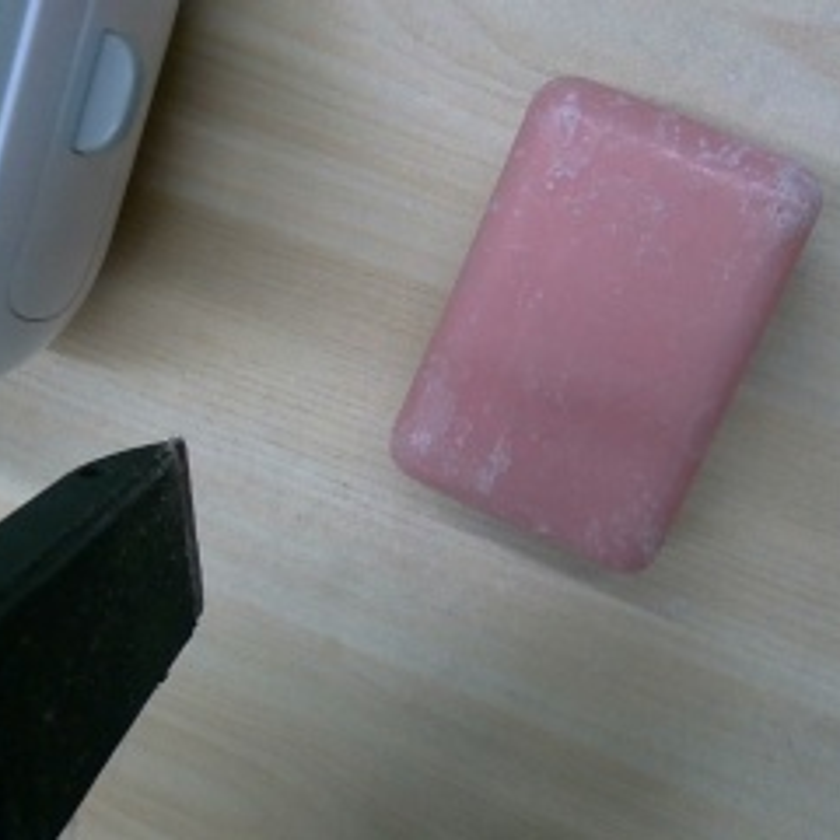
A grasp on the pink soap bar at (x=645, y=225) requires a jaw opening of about 5.0 cm.
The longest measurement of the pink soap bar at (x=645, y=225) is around 7.4 cm.
